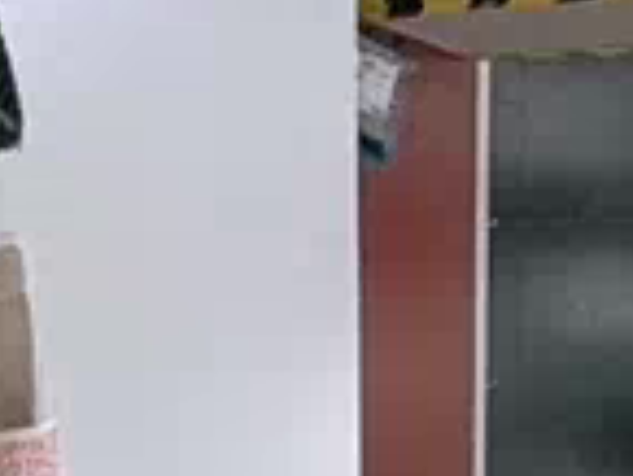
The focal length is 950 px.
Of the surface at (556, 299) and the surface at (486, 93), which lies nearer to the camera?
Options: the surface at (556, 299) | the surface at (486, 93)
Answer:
the surface at (486, 93)
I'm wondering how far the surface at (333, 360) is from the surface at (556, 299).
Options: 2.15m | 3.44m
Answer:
3.44m
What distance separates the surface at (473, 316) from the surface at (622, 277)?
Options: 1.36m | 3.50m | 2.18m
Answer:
2.18m
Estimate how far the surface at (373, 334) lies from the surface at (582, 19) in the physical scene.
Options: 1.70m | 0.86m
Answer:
0.86m
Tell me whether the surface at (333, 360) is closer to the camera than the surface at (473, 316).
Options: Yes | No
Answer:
Yes
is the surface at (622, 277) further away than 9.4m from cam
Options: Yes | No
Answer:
No
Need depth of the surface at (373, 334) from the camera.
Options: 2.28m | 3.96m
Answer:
2.28m
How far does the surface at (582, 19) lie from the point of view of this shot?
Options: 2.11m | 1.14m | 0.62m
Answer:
2.11m
